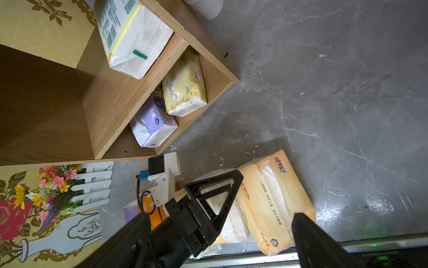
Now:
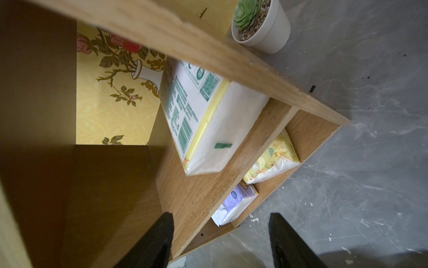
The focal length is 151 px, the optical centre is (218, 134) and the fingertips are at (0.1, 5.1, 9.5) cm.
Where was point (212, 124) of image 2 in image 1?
[131, 32]
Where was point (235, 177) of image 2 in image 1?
[149, 85]
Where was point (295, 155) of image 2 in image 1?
[204, 97]
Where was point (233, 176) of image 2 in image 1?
[148, 84]
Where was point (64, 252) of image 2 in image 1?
out of view
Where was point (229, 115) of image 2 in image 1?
[143, 31]
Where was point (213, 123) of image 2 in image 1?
[131, 32]
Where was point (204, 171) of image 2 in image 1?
[125, 72]
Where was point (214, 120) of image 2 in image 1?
[131, 29]
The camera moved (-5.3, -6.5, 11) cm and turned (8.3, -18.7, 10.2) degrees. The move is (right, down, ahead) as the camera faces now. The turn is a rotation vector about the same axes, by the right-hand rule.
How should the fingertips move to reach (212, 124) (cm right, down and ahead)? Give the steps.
Match in image 1: (131, 32)
Lens distortion: small, but non-square pixels can throw off triangulation
Estimated depth ≈ 11.6 cm
Right of the camera = (x - centre x) · depth / focal length = (212 - 218) · 11.6 / 151 = -0.5 cm
Down from the camera = (y - centre y) · depth / focal length = (124 - 134) · 11.6 / 151 = -0.8 cm
Offset = (right, down, depth) - fingertips = (-0.5, -0.8, 11.6) - (0.1, 5.1, 9.5) = (-0.6, -5.9, 2.1) cm
Between the fingers? no
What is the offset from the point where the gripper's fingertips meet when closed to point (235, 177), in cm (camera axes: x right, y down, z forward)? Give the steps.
Match in image 1: (149, 85)
Lens distortion: small, but non-square pixels can throw off triangulation
Estimated depth ≈ 16.2 cm
Right of the camera ≈ 1.9 cm
Down from the camera ≈ 4.3 cm
Offset = (right, down, depth) - fingertips = (1.9, 4.3, 16.2) - (0.1, 5.1, 9.5) = (1.8, -0.8, 6.7) cm
Between the fingers? no
